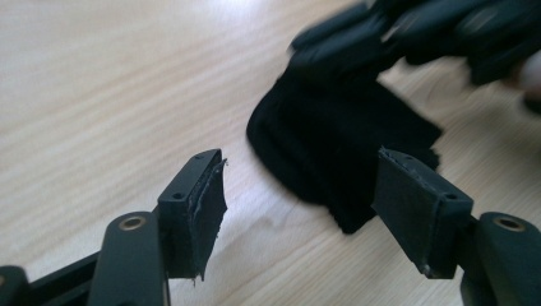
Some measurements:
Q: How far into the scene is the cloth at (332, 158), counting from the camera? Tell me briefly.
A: I'd estimate 144 millimeters.
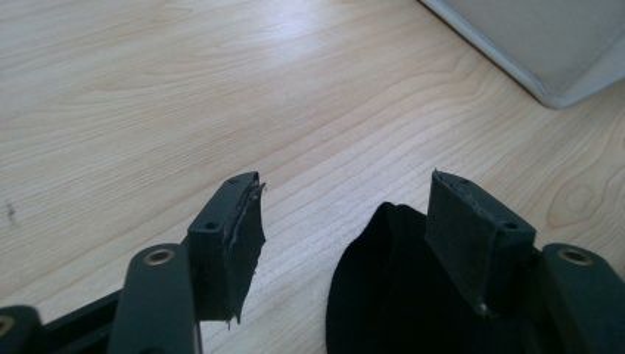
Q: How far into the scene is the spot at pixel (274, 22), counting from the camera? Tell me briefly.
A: I'd estimate 259 millimeters.
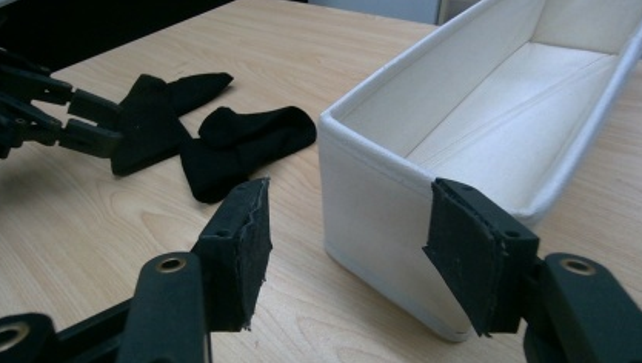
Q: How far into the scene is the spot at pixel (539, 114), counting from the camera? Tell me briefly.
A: I'd estimate 309 millimeters.
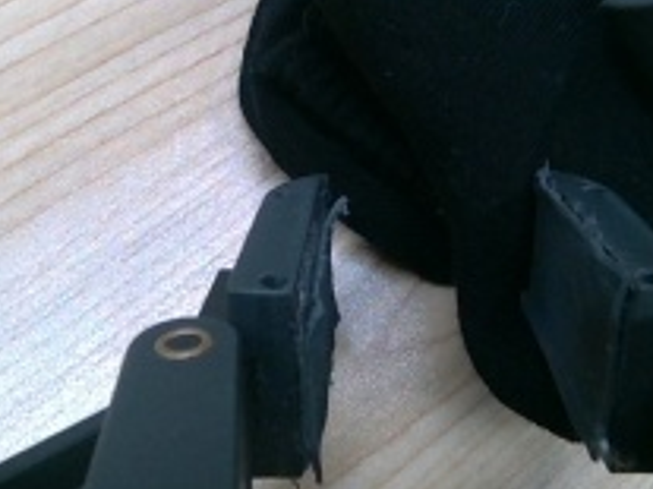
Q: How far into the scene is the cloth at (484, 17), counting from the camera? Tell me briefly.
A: I'd estimate 92 millimeters.
